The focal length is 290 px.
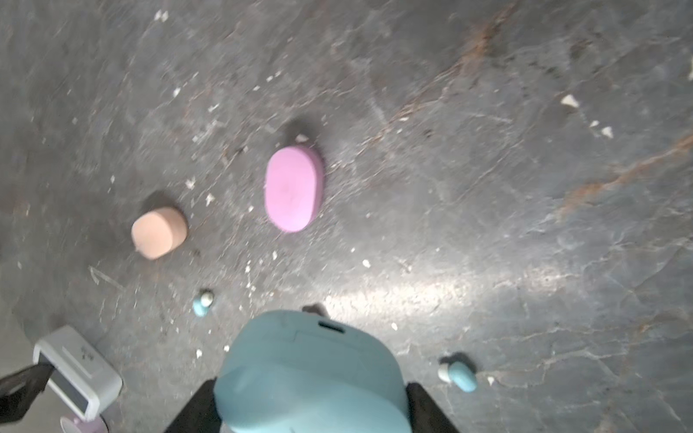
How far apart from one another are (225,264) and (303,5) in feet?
0.714

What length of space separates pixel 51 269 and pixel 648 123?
25.82 inches

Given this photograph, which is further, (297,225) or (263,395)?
(297,225)

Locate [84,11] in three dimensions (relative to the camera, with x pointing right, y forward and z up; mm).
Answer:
(-237, 245, 174)

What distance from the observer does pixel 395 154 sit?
0.208 meters

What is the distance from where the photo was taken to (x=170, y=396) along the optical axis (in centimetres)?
39.1

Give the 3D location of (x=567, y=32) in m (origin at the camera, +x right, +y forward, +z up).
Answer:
(0.111, 0.169, 0.088)

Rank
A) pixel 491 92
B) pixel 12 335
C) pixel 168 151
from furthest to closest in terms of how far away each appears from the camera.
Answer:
pixel 12 335, pixel 168 151, pixel 491 92

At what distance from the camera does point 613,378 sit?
21.1cm

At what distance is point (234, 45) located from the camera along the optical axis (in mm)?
217

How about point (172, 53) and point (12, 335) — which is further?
point (12, 335)

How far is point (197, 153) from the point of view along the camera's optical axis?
0.254 meters

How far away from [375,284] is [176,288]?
0.236 metres

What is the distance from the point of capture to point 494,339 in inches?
8.92

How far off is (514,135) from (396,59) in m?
0.083

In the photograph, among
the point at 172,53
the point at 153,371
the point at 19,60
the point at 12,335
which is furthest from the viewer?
the point at 12,335

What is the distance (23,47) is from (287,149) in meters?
0.334

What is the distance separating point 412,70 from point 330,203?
101 mm

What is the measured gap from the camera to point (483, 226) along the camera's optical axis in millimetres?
206

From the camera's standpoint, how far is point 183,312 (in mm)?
325

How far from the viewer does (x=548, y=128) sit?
0.182 metres

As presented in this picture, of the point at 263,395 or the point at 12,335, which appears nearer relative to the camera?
the point at 263,395

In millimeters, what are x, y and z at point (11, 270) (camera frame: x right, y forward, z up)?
(-586, 438, -87)
